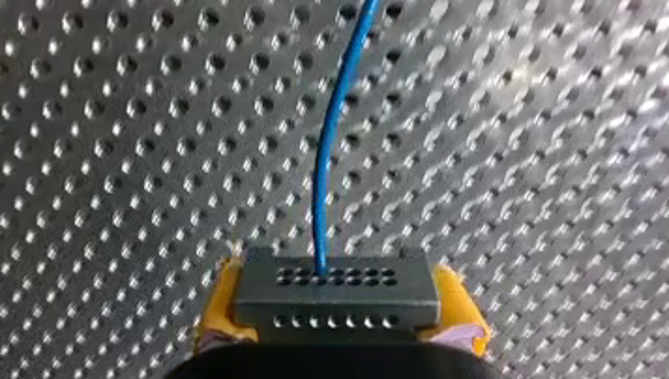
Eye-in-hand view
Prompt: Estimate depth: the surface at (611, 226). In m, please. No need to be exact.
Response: Roughly 0.29 m.

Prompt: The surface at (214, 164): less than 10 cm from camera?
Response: No.

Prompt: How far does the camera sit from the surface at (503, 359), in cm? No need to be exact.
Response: Roughly 34 cm.

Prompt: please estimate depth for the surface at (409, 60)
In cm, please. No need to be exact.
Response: Roughly 26 cm.

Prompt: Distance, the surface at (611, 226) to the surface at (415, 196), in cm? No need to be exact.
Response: Roughly 10 cm.

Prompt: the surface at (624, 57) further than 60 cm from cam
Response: No.

